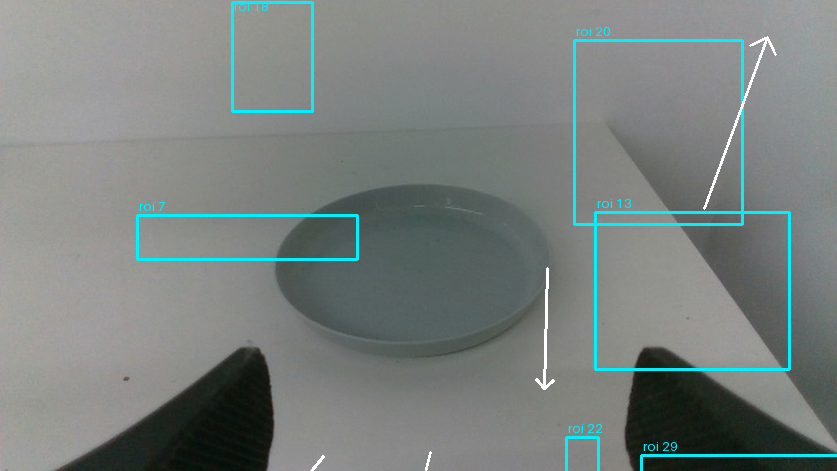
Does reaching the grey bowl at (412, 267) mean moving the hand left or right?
left
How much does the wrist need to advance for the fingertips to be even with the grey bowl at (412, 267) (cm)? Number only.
27.4
